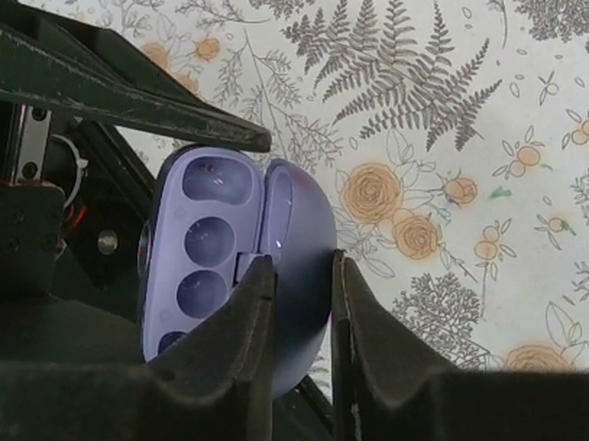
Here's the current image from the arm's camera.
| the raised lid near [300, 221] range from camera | 0.14 meters. |
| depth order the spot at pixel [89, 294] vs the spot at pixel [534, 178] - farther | The spot at pixel [89, 294]. |
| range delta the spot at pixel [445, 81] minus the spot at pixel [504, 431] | 0.32 meters. |
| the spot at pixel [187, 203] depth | 0.15 meters. |
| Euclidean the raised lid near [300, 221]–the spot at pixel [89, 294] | 0.37 meters. |
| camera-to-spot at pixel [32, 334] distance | 0.17 meters. |
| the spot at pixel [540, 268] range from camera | 0.32 meters. |
